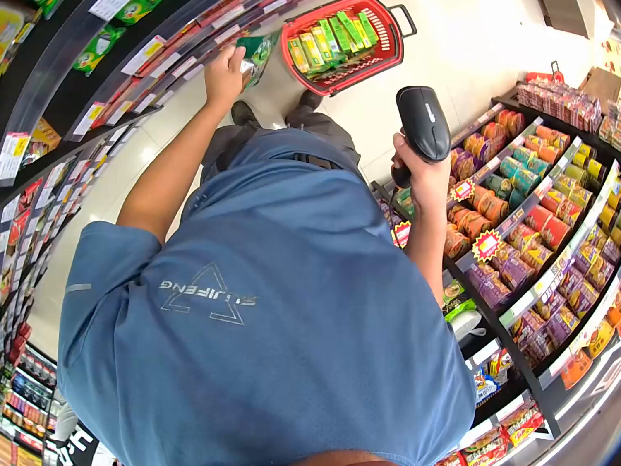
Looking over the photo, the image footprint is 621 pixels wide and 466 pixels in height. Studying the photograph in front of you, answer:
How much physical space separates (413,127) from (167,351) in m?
0.336

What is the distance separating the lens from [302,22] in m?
0.676

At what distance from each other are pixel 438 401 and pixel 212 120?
47.0 centimetres

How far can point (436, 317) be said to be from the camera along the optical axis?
8.78 inches

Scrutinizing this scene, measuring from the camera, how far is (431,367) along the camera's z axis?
0.178 m

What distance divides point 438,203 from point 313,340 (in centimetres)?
26.2

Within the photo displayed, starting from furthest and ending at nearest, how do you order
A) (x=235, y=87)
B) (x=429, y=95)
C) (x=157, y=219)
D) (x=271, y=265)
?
(x=235, y=87) → (x=157, y=219) → (x=429, y=95) → (x=271, y=265)

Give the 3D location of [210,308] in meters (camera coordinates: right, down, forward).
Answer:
(-0.068, 0.052, 0.160)

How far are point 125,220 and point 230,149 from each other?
192 millimetres

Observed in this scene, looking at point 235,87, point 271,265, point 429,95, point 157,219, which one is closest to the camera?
point 271,265

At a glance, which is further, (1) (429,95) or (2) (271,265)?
(1) (429,95)

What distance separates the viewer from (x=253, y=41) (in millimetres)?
345

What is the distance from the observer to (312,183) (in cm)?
30.0

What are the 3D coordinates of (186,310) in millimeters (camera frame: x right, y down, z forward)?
(-84, 54, 154)

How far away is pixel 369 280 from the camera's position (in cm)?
22.4

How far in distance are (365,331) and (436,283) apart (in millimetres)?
263

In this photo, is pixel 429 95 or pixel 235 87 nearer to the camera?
pixel 429 95

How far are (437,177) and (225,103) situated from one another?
349 millimetres

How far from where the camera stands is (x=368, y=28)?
2.431ft

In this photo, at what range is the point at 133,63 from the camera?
0.322 m

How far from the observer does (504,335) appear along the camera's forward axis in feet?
1.951

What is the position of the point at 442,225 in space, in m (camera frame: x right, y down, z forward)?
(0.196, -0.010, 0.341)
